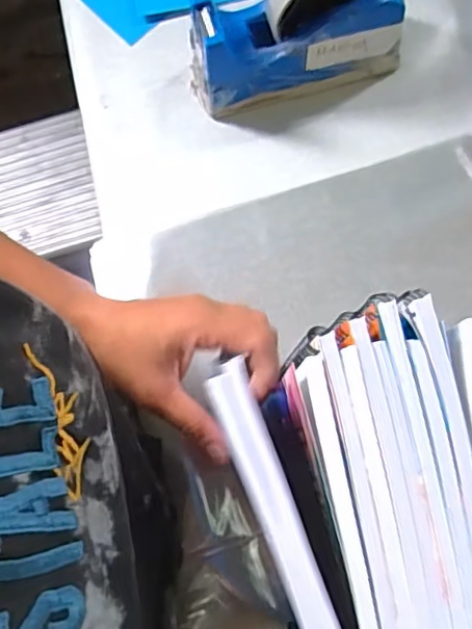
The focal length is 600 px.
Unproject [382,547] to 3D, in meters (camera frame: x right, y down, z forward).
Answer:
(0.056, 0.088, 0.240)

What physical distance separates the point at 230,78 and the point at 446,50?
0.185 meters

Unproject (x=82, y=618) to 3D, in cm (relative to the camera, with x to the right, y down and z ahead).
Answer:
(-5.4, 10.6, 21.9)

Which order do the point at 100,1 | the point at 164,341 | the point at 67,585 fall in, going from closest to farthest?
the point at 67,585, the point at 164,341, the point at 100,1

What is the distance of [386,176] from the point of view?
47.2cm

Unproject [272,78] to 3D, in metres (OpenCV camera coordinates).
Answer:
(0.029, -0.187, 0.467)

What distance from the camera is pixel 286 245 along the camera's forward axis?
0.470 metres

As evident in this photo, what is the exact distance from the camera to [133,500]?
12.42 inches

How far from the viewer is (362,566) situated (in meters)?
0.247

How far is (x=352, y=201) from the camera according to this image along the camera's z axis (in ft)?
1.544

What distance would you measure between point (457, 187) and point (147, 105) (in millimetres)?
263

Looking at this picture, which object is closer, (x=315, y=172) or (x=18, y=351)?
(x=18, y=351)

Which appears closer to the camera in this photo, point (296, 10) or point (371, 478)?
point (371, 478)

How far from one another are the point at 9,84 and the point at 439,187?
97.1 centimetres

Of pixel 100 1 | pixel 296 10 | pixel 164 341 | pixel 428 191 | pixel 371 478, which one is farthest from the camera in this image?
pixel 100 1

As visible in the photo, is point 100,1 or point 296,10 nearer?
point 296,10

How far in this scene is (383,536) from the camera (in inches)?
9.46

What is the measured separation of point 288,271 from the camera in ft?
1.541

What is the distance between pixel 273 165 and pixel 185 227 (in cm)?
8.7

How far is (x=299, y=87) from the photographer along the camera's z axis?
48.4 centimetres

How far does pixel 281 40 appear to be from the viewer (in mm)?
442

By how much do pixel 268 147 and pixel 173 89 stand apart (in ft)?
0.327

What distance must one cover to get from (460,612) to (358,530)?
4.4cm
